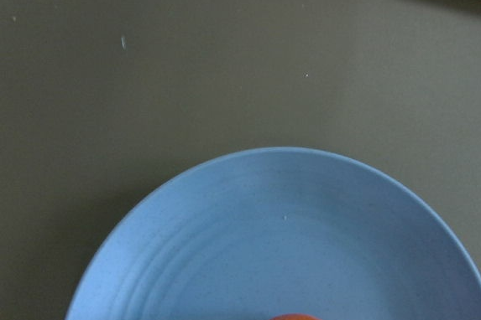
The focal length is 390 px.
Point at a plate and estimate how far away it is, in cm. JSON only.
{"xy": [260, 234], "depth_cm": 23.2}
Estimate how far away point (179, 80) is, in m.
0.26
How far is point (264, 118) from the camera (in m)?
0.26
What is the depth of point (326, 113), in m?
0.26
